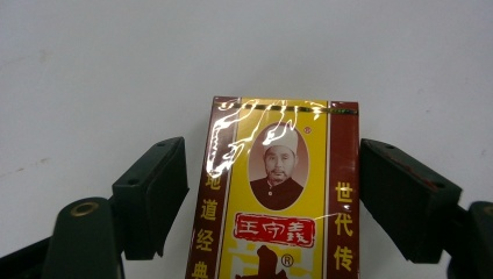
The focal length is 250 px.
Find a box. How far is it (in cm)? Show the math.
Pixel: (276, 224)
Edge pixels: (199, 187), (357, 187)
Apparent size = 357 − 199 = 158 px
Actual size ≈ 5.8 cm
Depth = focal length × actual size ÷ apparent size = 250 × 5.8 ÷ 158 = 9.2 cm
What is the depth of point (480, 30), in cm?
12.5
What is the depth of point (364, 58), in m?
0.130
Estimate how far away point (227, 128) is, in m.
0.104
